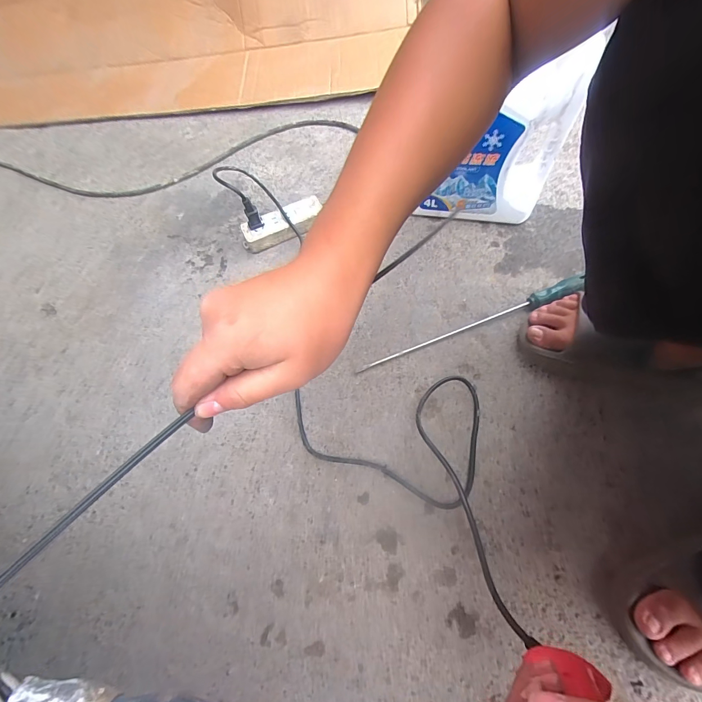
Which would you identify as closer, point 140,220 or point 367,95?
point 140,220

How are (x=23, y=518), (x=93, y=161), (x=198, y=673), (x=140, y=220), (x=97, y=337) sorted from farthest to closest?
(x=93, y=161), (x=140, y=220), (x=97, y=337), (x=23, y=518), (x=198, y=673)

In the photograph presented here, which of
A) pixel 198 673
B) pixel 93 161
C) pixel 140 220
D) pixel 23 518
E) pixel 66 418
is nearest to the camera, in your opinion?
pixel 198 673

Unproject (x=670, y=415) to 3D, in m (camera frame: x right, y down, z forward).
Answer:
(0.430, 0.087, 0.466)

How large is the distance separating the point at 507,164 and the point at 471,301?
0.21 metres

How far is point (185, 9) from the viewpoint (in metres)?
0.85

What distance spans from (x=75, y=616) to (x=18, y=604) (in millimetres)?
73

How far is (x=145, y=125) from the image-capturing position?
808mm

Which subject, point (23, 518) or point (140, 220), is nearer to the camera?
point (23, 518)

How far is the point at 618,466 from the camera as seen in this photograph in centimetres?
44.6

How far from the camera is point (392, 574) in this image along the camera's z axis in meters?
0.41

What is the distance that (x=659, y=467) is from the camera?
444 mm

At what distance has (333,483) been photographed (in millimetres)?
455

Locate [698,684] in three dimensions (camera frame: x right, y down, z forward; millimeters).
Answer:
(330, 317, 328)

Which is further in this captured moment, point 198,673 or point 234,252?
point 234,252

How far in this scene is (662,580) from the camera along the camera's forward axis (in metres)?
0.36

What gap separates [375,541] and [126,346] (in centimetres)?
48.4

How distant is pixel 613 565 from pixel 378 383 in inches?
13.58

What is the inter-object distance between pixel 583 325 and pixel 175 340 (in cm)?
61.4

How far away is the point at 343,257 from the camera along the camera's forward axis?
8.46 inches

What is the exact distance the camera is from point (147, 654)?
0.38 metres

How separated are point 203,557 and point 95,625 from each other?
0.13m

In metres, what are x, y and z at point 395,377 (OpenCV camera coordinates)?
(0.066, 0.039, 0.514)
